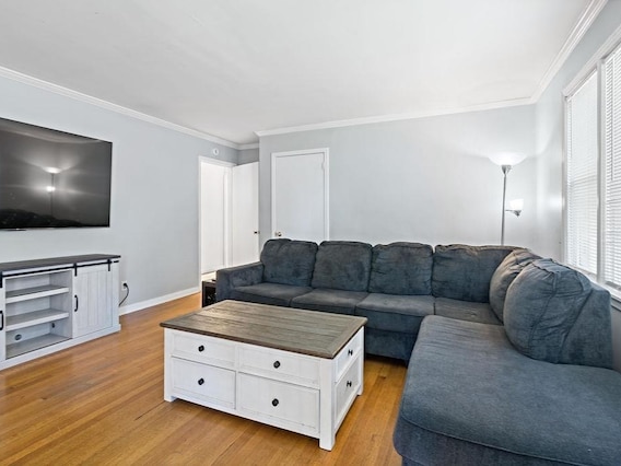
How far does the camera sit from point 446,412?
3.68ft

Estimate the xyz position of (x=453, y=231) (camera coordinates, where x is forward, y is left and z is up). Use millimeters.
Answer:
(3800, -1702, 19)

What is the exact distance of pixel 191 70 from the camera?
2.81 meters

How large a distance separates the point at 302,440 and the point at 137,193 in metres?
3.46

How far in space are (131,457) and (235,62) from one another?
2756mm

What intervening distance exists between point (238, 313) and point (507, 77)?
317 centimetres

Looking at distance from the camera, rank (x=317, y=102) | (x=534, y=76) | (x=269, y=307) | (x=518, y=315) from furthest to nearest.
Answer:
(x=317, y=102), (x=534, y=76), (x=269, y=307), (x=518, y=315)

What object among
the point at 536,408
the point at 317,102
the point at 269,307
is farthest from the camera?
the point at 317,102

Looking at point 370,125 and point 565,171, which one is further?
point 370,125

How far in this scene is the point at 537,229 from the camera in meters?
3.34

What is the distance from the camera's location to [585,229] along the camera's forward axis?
7.07ft

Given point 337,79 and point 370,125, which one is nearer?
point 337,79

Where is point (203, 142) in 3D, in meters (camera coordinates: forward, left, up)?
(4.95, 1.64, 1.39)

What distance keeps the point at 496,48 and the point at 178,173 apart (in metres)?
3.93

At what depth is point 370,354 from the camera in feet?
8.97

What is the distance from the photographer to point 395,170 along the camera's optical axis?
13.3 feet

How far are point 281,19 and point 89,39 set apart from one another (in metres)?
1.44

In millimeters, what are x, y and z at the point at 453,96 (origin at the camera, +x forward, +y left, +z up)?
(3418, -1530, 1458)

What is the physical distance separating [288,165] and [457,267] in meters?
2.71

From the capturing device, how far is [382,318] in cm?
253

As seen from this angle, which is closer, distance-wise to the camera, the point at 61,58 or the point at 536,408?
the point at 536,408

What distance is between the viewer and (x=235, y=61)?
267cm

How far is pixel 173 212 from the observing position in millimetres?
4466
